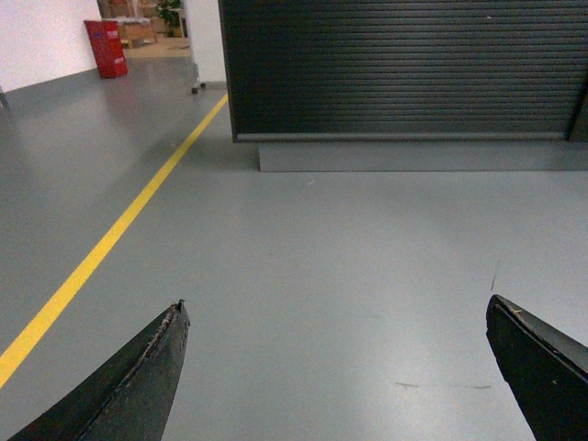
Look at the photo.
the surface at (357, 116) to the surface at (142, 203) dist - 0.87m
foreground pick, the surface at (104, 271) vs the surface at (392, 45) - The surface at (104, 271)
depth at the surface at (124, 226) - 1.24m
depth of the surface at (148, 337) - 0.08m
